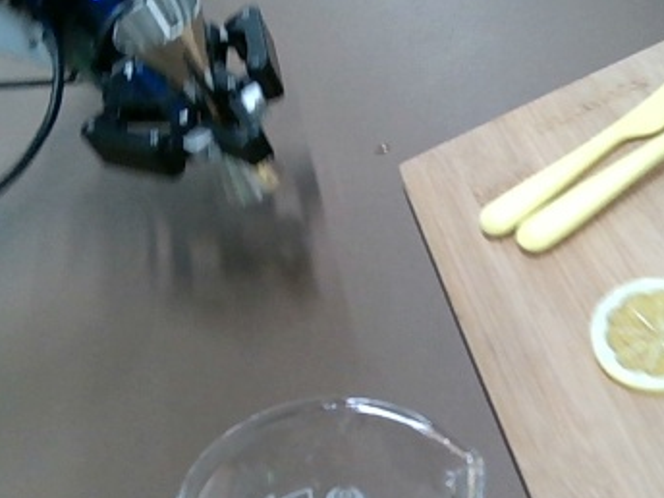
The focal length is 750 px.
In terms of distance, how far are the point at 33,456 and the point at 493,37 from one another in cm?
40.7

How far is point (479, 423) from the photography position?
13.91 inches

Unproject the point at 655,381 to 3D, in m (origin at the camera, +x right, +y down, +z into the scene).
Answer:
(0.140, 0.057, 0.308)

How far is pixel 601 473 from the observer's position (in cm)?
29.8

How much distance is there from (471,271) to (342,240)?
0.103 metres

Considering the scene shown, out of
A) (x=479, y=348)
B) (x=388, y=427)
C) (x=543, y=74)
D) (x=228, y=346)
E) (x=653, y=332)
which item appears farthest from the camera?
(x=543, y=74)

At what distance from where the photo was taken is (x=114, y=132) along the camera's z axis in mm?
392

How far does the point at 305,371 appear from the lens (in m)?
0.417

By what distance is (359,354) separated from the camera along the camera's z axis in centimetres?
40.9

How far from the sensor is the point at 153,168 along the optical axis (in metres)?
0.397

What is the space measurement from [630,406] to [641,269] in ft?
0.236

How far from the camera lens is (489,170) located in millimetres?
426

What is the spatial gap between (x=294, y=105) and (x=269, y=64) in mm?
175

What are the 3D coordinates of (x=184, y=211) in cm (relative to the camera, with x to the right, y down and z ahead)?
(-10.4, -2.6, 54.8)

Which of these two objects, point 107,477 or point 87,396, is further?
point 87,396

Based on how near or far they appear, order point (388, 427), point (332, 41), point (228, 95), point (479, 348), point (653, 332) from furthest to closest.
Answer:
point (332, 41), point (228, 95), point (479, 348), point (653, 332), point (388, 427)

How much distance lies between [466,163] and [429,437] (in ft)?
0.923

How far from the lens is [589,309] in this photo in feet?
1.135

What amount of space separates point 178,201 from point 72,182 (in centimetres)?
12.6

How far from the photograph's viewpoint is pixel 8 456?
0.474 meters

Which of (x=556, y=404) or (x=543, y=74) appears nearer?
(x=556, y=404)

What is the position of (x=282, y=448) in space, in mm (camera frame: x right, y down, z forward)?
(-10, 42, 155)

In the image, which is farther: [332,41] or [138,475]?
[332,41]
